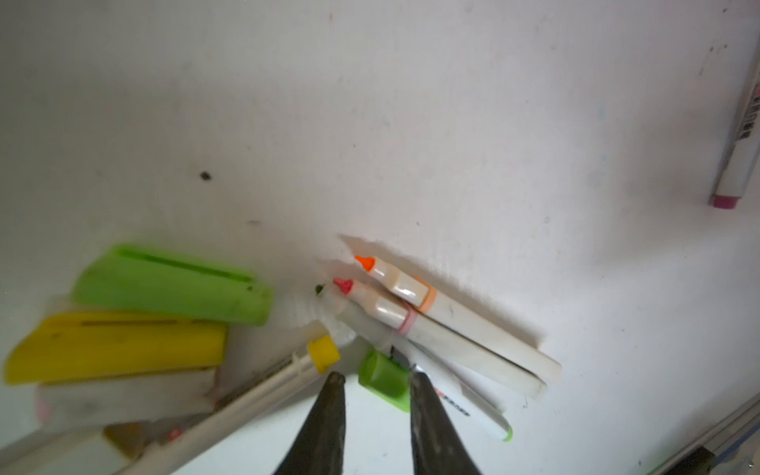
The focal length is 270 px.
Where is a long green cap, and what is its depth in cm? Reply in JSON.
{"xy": [172, 283], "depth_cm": 6.7}
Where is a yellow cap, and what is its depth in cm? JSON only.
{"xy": [115, 345], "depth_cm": 6.5}
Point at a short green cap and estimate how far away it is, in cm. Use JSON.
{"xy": [384, 382], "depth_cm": 9.8}
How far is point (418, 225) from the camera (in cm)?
9.6
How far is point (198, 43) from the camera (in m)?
0.062
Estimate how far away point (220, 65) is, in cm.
6.5
